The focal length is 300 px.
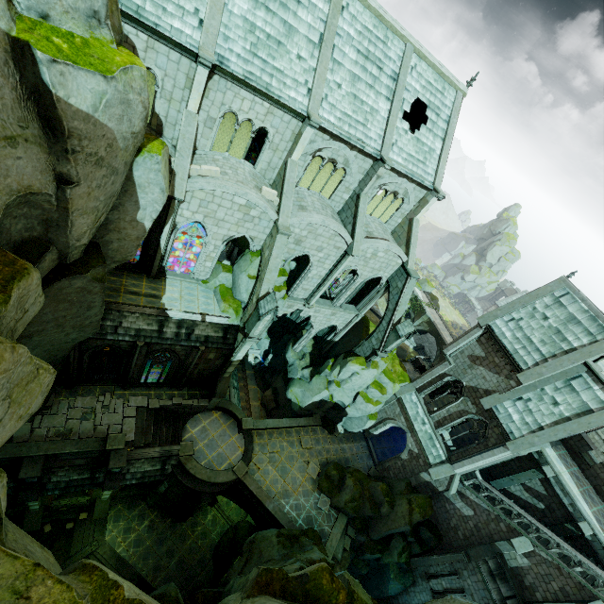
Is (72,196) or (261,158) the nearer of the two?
(72,196)

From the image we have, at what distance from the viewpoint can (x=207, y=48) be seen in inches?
549

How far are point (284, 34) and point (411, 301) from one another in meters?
51.0

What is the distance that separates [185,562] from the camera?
78.7 feet

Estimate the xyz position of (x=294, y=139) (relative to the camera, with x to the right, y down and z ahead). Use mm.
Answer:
(-422, -9712, 18016)

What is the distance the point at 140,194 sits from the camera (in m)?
11.0

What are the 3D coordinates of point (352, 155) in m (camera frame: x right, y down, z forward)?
(3.32, -9.64, 19.84)

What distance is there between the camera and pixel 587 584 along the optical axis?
17.1 meters

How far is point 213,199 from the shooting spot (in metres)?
16.2

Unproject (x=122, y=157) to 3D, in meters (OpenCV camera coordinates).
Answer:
(-5.40, -4.35, 9.06)

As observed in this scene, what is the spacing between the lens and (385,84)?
1950cm

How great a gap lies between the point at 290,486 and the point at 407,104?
2949cm

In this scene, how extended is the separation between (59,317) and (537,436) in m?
27.1

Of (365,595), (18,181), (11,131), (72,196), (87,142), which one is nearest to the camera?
(11,131)

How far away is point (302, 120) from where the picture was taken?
17281 millimetres

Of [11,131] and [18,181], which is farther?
[18,181]

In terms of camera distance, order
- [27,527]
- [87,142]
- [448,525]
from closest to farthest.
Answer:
[87,142] → [27,527] → [448,525]

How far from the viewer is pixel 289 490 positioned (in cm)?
2377

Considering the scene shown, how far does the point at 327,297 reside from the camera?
3269cm

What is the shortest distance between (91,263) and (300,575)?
524 inches

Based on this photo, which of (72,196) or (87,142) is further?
(72,196)

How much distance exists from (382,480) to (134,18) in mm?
34094

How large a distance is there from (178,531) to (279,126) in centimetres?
3132
